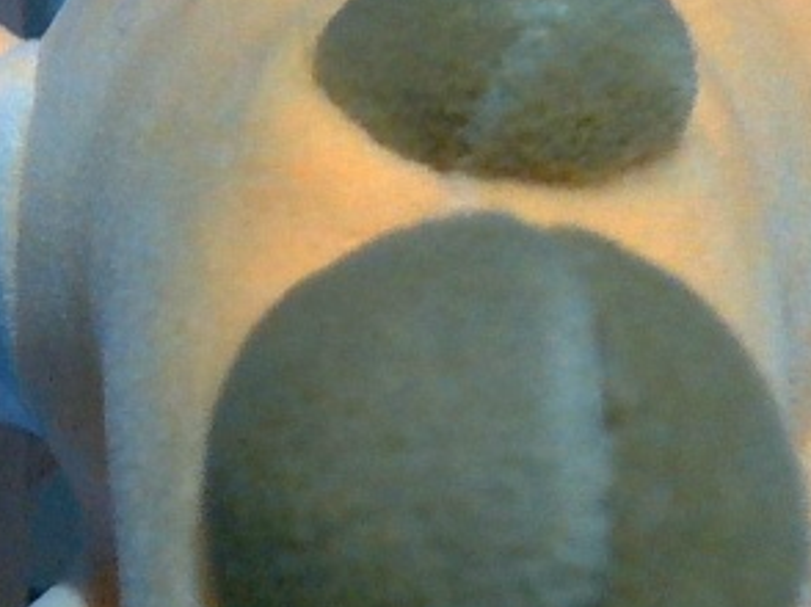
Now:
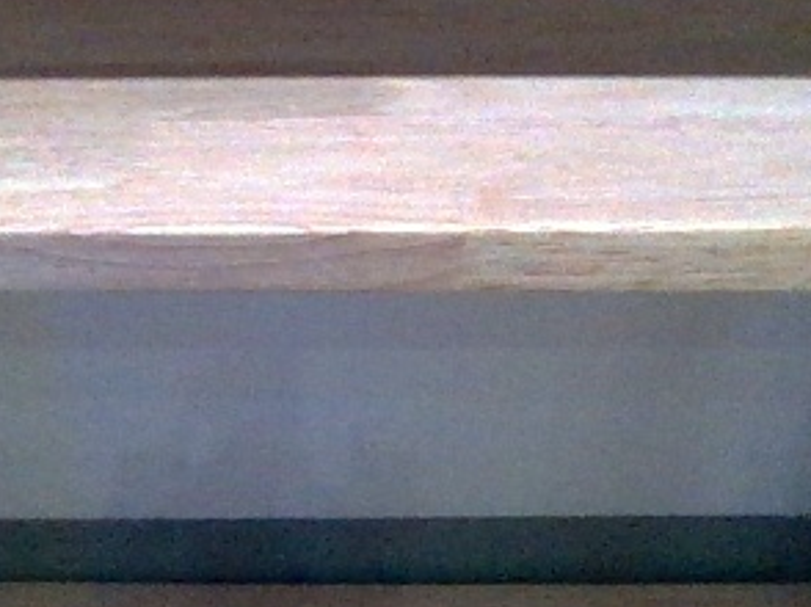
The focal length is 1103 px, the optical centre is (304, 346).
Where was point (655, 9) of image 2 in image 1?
out of view
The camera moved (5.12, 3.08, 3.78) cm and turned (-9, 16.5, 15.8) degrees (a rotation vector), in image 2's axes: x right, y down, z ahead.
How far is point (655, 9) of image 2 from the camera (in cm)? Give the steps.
Match in image 1: out of view, so can't triangulate
Depth by eye ≈ 43.0 cm
